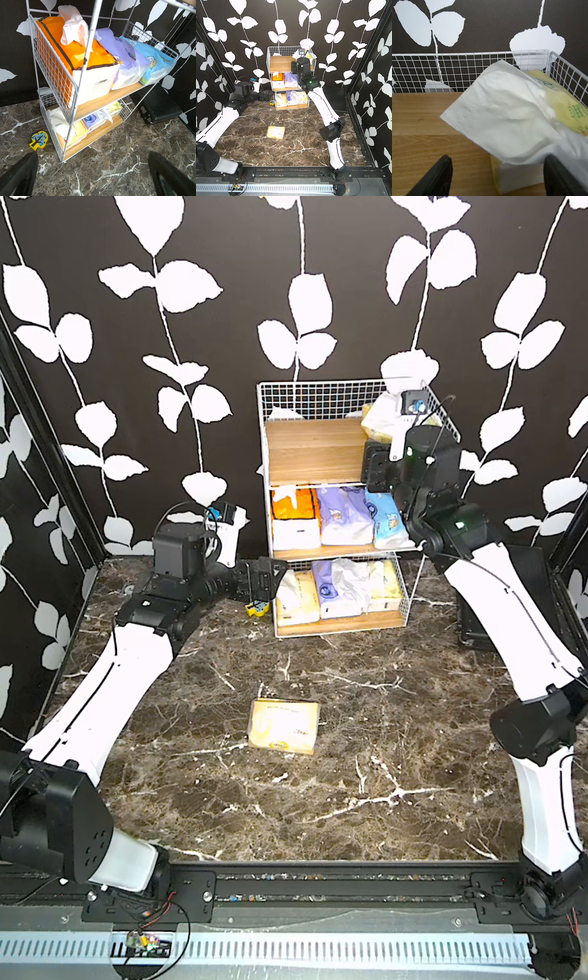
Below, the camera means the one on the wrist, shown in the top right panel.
In the gripper's camera frame, the direction toward the pale yellow tissue pack seen at <565, 105> is up.
Laterally, the pale yellow tissue pack seen at <565, 105> lies away from the gripper tips by 0.061 metres to the right.
The axial distance from the jaws to the pale yellow tissue pack seen at <565, 105> is 0.035 metres.
